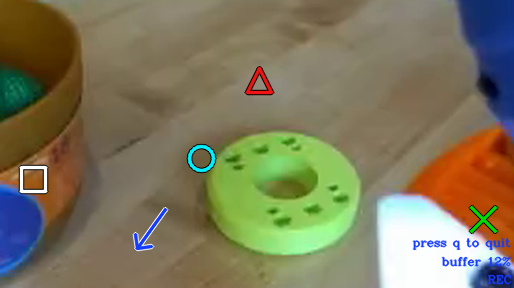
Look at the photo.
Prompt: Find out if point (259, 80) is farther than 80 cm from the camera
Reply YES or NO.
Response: NO.

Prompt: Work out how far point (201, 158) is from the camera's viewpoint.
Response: From where the picture was taken, point (201, 158) is about 43.3 cm away.

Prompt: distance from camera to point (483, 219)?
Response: Measured from the camera, point (483, 219) is 12.9 cm away.

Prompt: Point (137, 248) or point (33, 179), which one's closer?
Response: Of point (137, 248) and point (33, 179), the one nearer the lens is point (33, 179).

